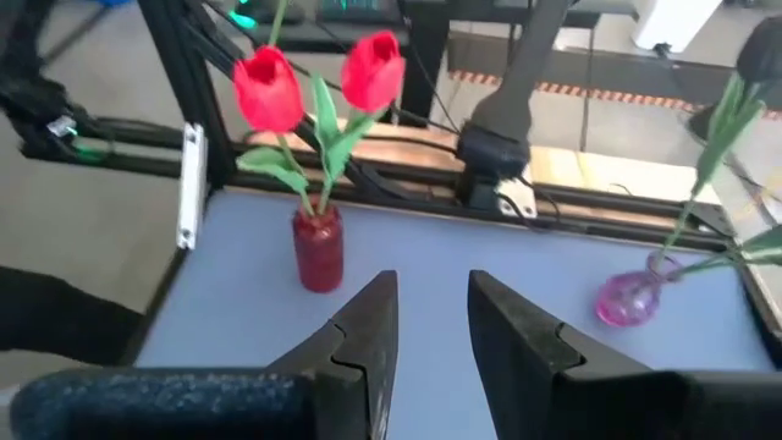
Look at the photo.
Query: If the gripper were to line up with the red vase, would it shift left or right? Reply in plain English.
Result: The red vase? left.
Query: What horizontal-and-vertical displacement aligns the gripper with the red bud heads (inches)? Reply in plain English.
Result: That's 4 inches to the left and 2 inches up.
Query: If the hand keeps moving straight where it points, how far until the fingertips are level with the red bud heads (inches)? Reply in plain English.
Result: The red bud heads: 6 inches.
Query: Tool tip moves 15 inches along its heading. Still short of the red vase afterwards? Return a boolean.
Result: False
